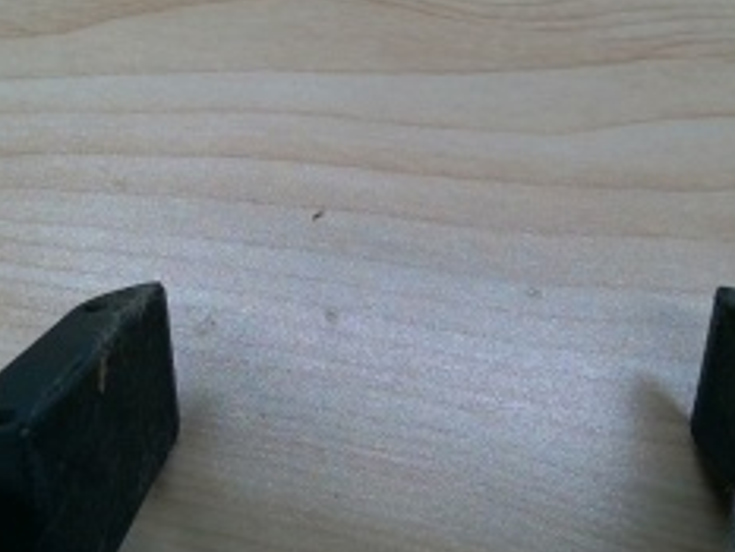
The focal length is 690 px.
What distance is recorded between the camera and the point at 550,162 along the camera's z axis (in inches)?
4.98

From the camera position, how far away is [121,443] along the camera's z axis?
0.235 feet

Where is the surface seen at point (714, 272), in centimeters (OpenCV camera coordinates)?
(5.9, -0.1, 11.5)

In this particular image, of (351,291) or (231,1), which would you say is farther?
(231,1)

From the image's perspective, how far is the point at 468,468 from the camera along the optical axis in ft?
0.322

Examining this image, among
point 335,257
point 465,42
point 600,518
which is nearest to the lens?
point 600,518

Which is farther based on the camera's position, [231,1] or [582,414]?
[231,1]

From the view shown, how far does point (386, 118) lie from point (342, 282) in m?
0.037

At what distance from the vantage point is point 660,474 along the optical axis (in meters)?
0.098

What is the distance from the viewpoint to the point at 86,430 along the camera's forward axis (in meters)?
0.065

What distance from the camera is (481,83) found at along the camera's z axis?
136 mm

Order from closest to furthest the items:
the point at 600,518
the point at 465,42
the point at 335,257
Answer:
1. the point at 600,518
2. the point at 335,257
3. the point at 465,42

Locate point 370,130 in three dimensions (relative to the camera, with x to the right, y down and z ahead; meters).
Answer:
(0.001, -0.027, 0.130)

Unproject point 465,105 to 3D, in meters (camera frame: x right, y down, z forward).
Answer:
(0.019, -0.033, 0.133)

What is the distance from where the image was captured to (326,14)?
0.146 m

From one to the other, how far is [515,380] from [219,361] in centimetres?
4.6

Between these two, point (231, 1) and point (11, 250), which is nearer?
point (11, 250)

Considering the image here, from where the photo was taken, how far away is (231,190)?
0.123 m

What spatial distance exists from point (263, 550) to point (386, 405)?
0.027 metres

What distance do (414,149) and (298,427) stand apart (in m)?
0.056

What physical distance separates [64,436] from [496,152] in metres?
0.092

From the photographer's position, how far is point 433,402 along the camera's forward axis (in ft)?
0.339

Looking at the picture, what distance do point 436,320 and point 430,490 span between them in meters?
0.027
